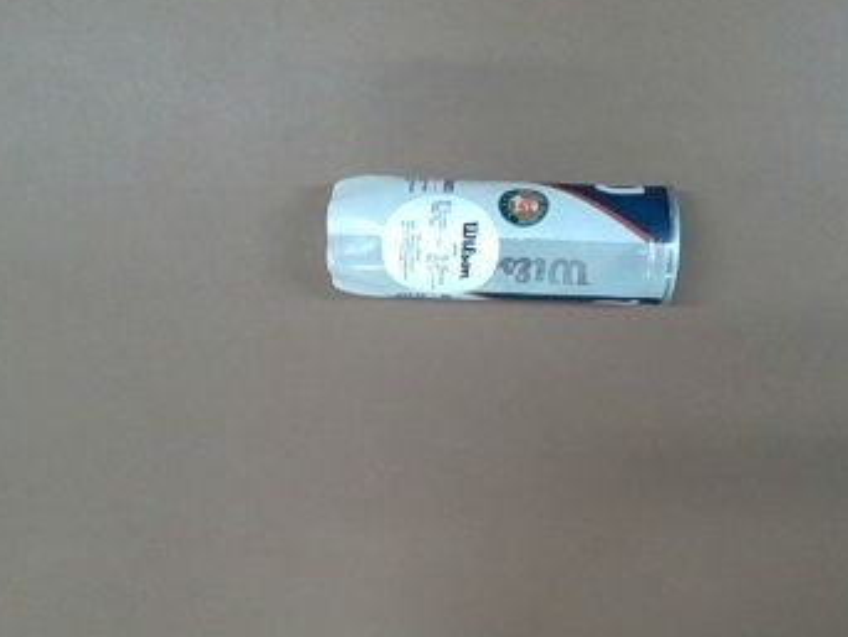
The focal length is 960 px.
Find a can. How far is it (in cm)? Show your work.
Location: (405, 239)
Edges: (327, 234), (677, 245)
Size in pixels = √((677 − 327)² + (245 − 234)²) = 350 px
Physical size ≈ 20.9 cm
Depth = focal length × physical size / size in pixels = 960 × 20.9 / 350 = 57.3 cm
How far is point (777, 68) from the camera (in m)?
0.625
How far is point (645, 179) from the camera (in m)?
0.638
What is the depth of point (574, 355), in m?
0.660
